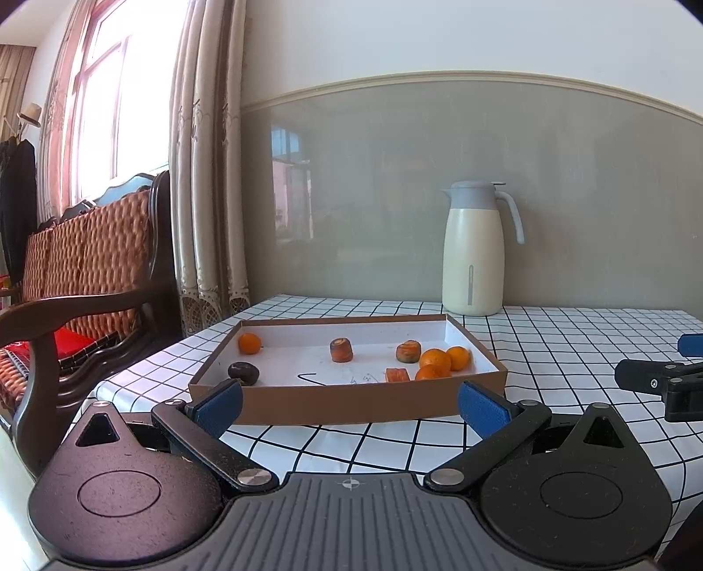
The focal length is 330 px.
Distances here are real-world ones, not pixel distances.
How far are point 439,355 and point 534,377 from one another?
0.138 m

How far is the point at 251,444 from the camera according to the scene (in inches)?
11.04

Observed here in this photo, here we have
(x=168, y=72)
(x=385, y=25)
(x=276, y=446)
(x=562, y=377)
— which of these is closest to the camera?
(x=276, y=446)

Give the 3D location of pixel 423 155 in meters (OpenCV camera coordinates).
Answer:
(0.167, -0.342, 0.697)

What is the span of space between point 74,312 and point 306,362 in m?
0.547

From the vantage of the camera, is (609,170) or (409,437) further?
(609,170)

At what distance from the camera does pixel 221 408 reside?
11.1 cm

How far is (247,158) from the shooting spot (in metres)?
0.831

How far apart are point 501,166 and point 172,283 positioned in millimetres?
905

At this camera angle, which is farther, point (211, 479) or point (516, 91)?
point (516, 91)

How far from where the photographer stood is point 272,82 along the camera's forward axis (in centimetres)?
76.9

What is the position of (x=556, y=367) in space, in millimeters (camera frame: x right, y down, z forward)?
(289, 91, 392)

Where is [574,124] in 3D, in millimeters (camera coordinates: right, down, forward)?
(530, -425, 559)

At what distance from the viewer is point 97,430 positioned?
0.231 feet

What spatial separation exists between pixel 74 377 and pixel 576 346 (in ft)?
3.491

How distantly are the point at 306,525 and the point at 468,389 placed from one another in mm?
100

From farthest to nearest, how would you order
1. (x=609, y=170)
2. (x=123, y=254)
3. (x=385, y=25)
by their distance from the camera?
(x=123, y=254), (x=385, y=25), (x=609, y=170)

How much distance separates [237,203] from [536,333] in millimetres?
756

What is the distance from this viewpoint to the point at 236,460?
66 mm

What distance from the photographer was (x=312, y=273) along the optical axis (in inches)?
33.41

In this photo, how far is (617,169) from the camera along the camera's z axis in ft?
1.798

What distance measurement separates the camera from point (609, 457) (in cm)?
5.4

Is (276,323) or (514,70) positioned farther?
(514,70)
